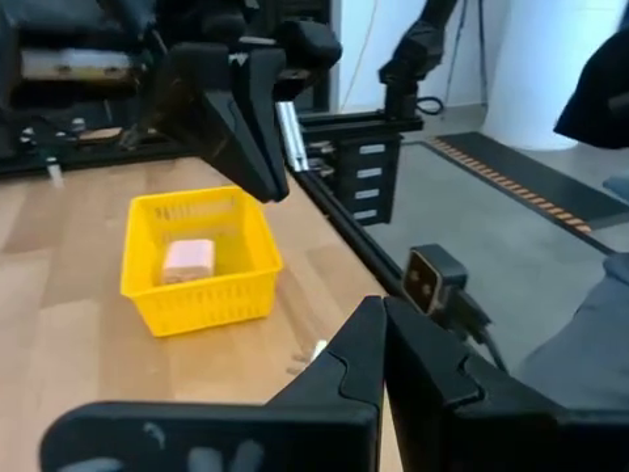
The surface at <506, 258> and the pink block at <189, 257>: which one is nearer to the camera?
The pink block at <189, 257>.
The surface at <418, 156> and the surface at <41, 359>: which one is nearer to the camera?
The surface at <41, 359>.
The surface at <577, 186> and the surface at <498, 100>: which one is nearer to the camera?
The surface at <577, 186>.
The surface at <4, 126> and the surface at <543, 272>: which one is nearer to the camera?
The surface at <4, 126>.
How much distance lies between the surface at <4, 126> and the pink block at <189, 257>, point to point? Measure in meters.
0.38 m.
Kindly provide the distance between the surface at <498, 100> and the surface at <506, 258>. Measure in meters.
2.00 m.
